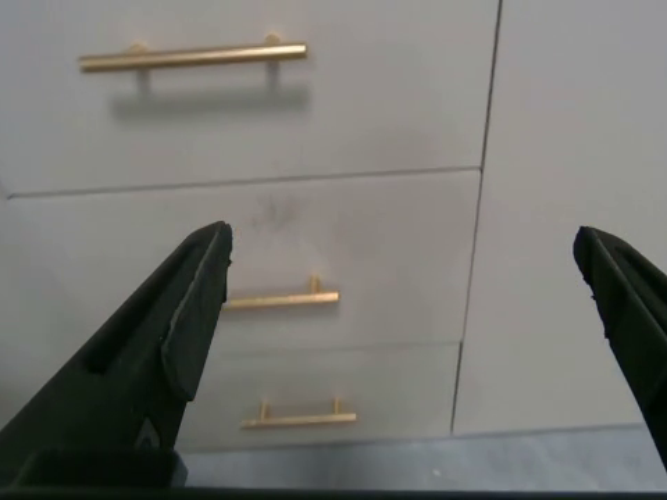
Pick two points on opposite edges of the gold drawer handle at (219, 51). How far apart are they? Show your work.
Real size ≈ 15.0 cm
Edges: (78, 60), (305, 46)
Size in pixels = √((305 - 78)² + (60 - 46)²) = 227 px
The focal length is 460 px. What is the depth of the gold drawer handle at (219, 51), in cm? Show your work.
Depth = focal length × real size / size in pixels = 460 × 15.0 / 227 = 30.4 cm
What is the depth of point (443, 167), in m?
0.400
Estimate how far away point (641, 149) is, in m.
0.405
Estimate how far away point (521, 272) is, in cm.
50.3
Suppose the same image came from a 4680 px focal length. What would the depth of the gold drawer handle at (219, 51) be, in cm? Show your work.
Depth = focal length × real size / size in pixels = 4680 × 15.0 / 227 = 309.3 cm
